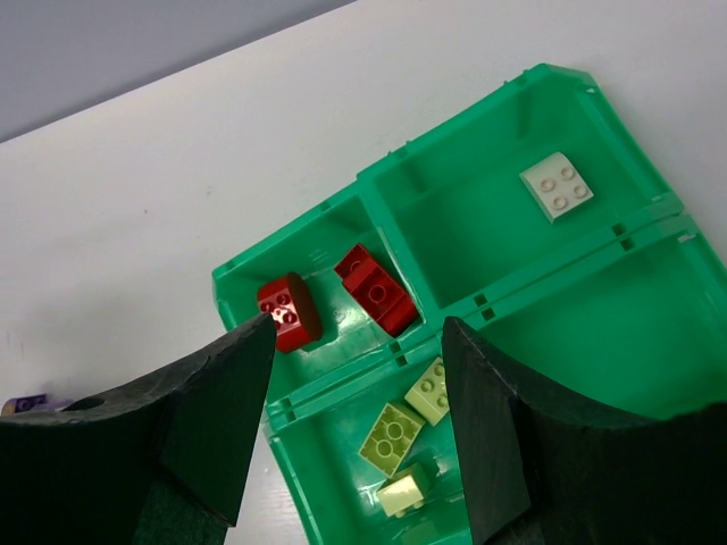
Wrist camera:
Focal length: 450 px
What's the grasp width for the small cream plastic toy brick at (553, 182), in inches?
1.3 in
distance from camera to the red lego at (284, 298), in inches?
14.1 in
